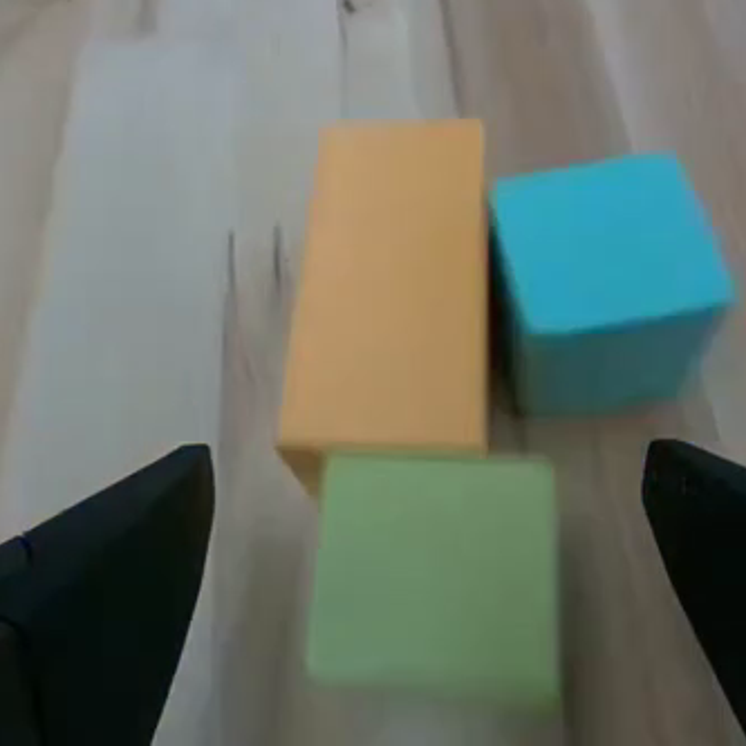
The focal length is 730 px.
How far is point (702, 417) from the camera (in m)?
0.123
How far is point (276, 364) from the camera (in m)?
0.140
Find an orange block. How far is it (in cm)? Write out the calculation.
Location: (386, 366)
Edge pixels: (296, 306), (487, 306)
Size in the image = 487 - 296 = 191 px
Actual size ~ 2.8 cm
Depth = focal length * actual size / size in the image = 730 * 2.8 / 191 = 10.7 cm
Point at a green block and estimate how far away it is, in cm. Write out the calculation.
Location: (435, 574)
Edge pixels: (316, 577), (556, 584)
Size in the image = sqrt((556 - 316)**2 + (584 - 577)**2) = 240 px
Actual size ~ 2.9 cm
Depth = focal length * actual size / size in the image = 730 * 2.9 / 240 = 8.8 cm
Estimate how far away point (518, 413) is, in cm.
12.8
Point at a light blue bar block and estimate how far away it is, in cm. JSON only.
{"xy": [610, 256], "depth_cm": 10.6}
